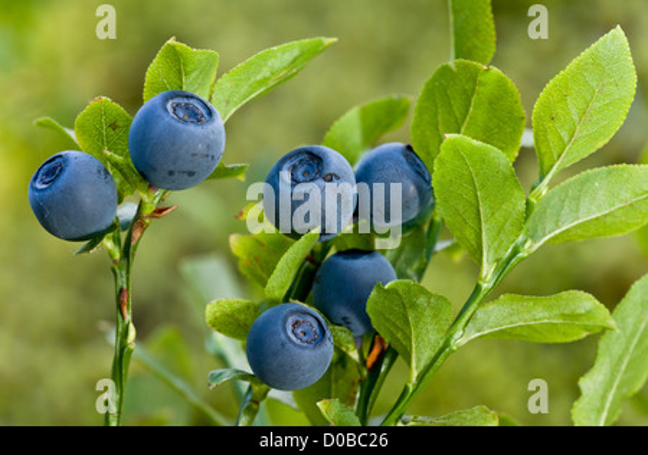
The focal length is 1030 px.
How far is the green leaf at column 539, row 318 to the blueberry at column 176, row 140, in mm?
34 millimetres.
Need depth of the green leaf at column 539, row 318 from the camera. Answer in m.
0.087 metres.
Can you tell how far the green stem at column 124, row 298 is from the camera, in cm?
8.5 centimetres.
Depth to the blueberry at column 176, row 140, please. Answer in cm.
8.2 centimetres.
